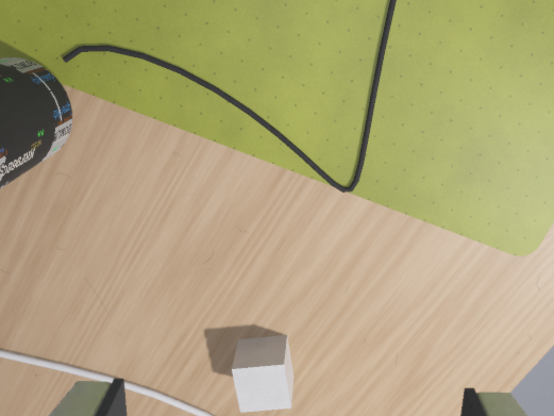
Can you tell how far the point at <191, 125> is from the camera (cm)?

31.4

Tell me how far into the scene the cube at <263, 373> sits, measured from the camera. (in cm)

33.4

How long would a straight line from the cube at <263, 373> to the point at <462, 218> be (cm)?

13.7

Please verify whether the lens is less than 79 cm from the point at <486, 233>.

Yep

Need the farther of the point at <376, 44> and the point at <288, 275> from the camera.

point at <288, 275>

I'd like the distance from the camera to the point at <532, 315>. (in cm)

34.2

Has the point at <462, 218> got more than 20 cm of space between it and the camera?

Yep

